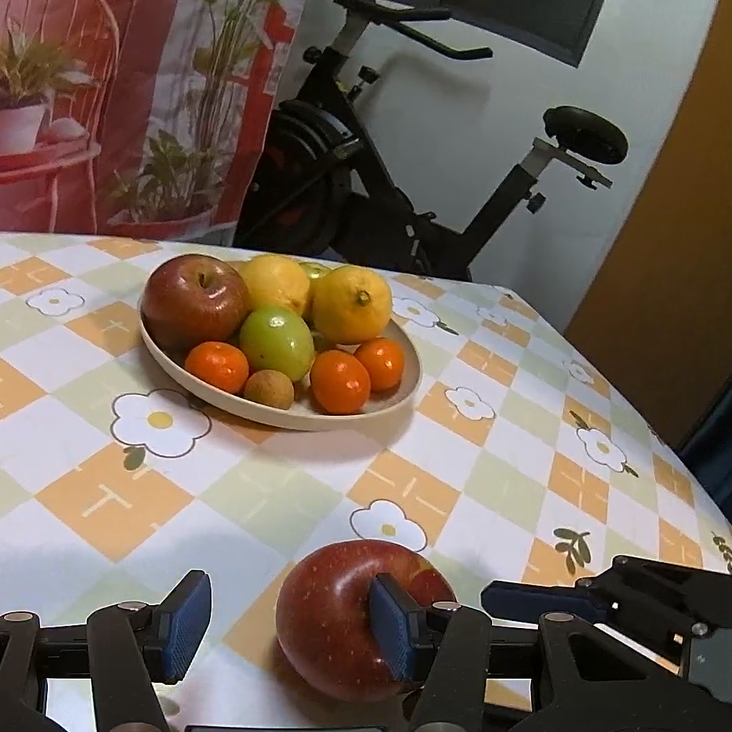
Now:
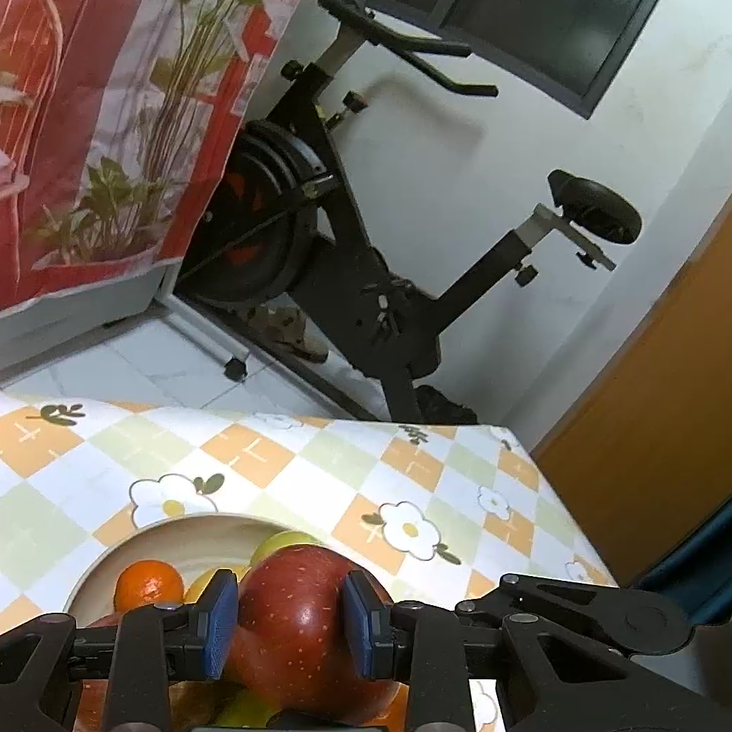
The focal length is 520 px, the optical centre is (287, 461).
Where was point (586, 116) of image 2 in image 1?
[575, 64]
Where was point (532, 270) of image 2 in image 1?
[541, 197]
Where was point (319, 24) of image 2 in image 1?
[328, 14]
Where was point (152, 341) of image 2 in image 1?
hidden
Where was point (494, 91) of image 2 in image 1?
[489, 53]
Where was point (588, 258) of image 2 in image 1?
[587, 179]
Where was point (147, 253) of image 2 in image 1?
[205, 215]
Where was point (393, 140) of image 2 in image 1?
[410, 108]
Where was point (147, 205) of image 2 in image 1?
[200, 172]
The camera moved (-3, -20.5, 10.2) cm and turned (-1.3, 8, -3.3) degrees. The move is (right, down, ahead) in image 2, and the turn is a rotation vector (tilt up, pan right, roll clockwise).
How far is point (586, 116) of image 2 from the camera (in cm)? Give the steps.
Same point in image 1: (575, 64)
Lens distortion: too large to triangulate
Depth by eye ≈ 89.1 cm
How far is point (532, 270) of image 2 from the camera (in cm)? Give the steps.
Same point in image 1: (541, 197)
Lens distortion: too large to triangulate
Depth by eye ≈ 92.5 cm
